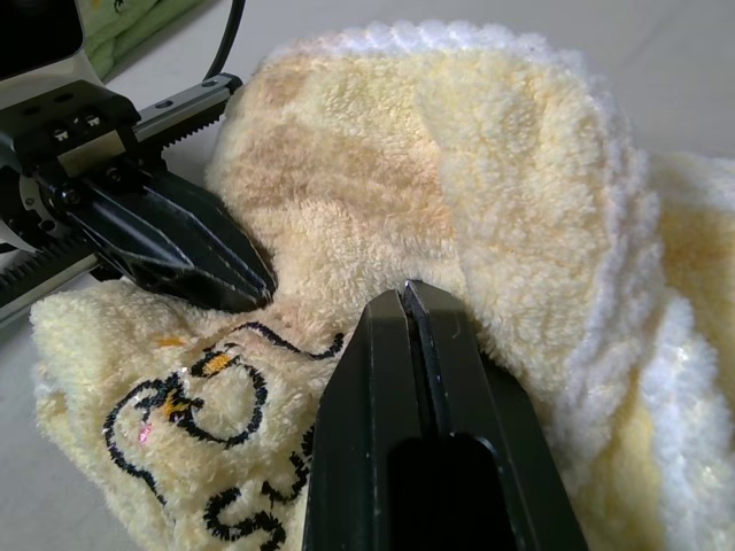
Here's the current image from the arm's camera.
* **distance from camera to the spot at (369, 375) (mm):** 66
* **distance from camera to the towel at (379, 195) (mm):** 99
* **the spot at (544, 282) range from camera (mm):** 68
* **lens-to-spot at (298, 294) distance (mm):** 106
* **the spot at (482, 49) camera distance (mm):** 76
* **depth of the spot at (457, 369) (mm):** 64
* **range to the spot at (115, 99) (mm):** 137
